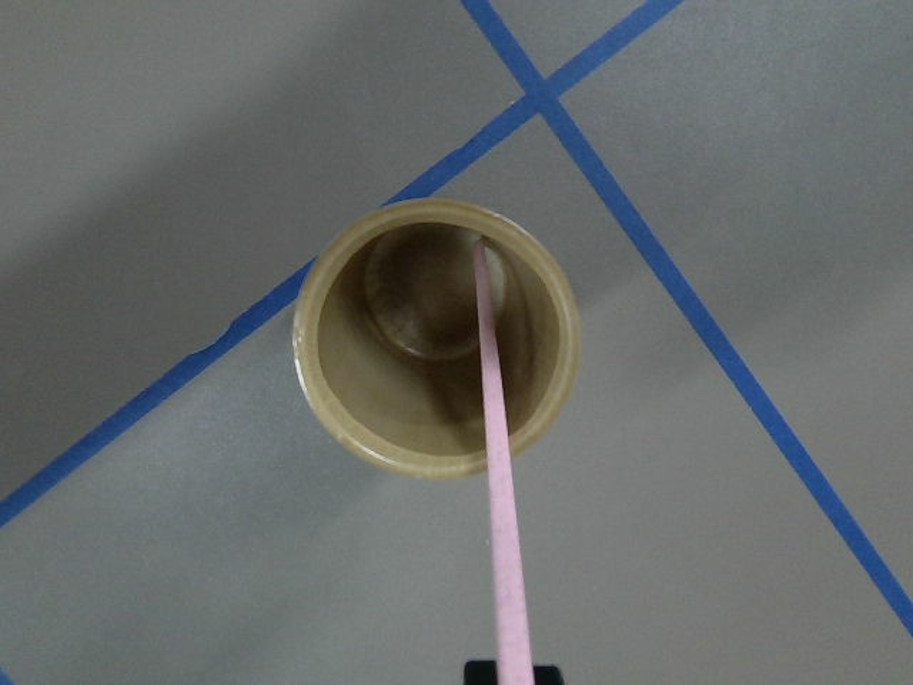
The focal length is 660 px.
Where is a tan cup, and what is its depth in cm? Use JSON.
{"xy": [388, 324], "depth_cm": 27.2}
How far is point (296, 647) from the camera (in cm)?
34.0
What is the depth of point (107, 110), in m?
0.303
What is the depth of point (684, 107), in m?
0.303
